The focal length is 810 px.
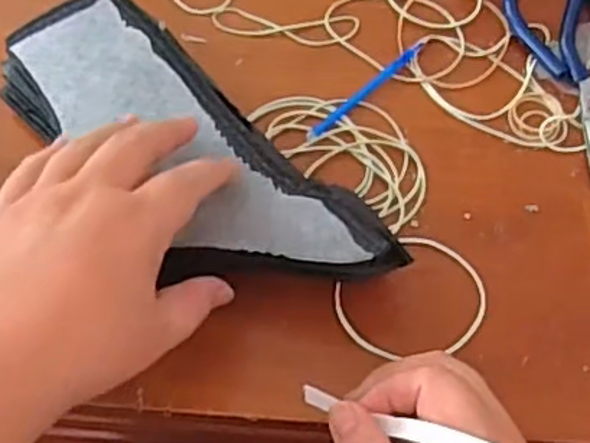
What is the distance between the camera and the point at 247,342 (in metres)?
0.433

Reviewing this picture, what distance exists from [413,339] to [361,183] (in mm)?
94

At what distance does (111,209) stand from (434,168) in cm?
20.3

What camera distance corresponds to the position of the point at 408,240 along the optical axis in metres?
0.447

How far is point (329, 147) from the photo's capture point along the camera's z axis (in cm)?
47.4

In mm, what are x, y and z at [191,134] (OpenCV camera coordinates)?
(-51, -43, 401)

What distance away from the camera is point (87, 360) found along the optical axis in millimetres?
323

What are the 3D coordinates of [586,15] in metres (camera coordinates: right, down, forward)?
(0.187, -0.132, 0.502)

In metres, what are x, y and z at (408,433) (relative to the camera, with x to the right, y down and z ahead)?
(0.047, 0.086, 0.339)

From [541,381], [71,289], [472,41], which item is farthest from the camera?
[472,41]

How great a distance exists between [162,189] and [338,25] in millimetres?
217

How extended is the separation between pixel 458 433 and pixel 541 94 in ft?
0.785

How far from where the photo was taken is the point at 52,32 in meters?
0.457

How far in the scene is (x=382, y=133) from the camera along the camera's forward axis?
477 mm

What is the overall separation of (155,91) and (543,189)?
0.222m

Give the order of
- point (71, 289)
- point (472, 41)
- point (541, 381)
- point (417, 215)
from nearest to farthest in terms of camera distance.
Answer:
point (71, 289) < point (541, 381) < point (417, 215) < point (472, 41)

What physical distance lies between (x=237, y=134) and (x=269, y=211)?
0.051 metres

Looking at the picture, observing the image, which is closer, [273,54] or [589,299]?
[589,299]

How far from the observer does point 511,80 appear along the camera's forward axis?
19.26 inches

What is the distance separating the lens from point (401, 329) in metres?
0.429

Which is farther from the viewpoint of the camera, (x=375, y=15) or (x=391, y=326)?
(x=375, y=15)

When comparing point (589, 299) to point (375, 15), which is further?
point (375, 15)

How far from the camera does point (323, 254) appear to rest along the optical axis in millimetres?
383
